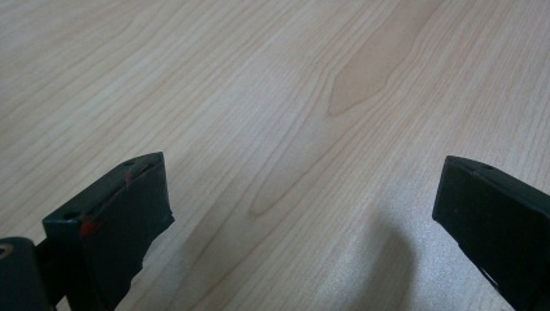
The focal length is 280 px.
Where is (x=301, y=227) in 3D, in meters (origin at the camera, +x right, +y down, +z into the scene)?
(0.010, 0.028, 0.109)

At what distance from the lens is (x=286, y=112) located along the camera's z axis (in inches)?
5.27

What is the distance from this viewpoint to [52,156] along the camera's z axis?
125mm

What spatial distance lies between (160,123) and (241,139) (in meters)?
0.040

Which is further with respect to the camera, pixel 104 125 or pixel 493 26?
pixel 493 26

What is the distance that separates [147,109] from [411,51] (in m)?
0.140

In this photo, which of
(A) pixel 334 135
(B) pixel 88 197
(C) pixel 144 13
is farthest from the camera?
(C) pixel 144 13

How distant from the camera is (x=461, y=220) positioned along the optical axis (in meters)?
0.080

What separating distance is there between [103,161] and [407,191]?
0.131m

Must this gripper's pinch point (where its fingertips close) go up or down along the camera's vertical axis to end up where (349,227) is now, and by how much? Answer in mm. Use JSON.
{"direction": "down", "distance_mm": 20}

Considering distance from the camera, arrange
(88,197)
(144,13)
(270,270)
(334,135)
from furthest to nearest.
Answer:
(144,13) → (334,135) → (270,270) → (88,197)

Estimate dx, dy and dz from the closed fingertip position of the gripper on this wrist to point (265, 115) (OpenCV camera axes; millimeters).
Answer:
(-14, -26, 19)

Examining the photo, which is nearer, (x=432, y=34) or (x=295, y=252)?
(x=295, y=252)

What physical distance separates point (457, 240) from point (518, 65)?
12.1 cm

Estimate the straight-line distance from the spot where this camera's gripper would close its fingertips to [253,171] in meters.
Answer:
0.020

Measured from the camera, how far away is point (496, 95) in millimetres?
137

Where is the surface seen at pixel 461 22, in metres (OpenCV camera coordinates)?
(0.107, -0.077, 0.161)

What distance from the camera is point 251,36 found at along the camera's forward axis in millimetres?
157

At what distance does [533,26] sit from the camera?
15.8cm

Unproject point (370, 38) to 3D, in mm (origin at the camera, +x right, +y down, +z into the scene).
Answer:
(53, -65, 156)

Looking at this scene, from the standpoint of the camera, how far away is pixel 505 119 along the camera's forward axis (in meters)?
0.130

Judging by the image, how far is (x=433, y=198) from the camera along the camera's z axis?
114 millimetres

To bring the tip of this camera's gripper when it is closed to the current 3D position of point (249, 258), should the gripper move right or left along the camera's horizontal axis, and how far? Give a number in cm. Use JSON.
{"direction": "left", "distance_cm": 1.9}

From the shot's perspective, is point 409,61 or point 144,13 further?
point 144,13

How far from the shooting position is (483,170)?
0.075 metres

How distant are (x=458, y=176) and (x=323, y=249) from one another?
5.2 cm

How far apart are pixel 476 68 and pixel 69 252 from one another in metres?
0.183
